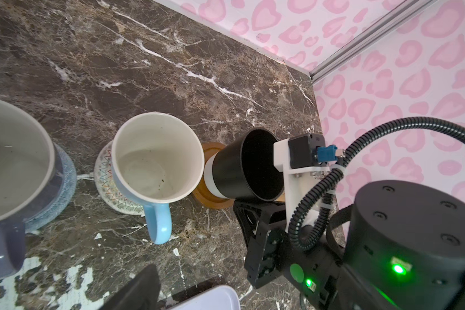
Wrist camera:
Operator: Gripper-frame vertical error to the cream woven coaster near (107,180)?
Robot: 3.0 cm down
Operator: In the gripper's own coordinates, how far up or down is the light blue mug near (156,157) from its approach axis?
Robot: 2.0 cm down
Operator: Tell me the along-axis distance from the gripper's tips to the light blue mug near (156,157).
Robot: 18.7 cm
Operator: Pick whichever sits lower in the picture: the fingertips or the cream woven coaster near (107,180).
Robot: The fingertips
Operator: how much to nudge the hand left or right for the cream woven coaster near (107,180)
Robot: 17.1 cm left
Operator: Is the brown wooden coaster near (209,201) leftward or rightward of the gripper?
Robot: Left
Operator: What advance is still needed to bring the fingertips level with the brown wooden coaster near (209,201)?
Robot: 18.9 cm
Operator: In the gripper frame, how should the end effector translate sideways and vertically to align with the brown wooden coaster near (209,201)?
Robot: 5.8 cm left / 9.4 cm down
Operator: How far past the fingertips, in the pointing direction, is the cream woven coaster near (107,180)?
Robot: 14.3 cm
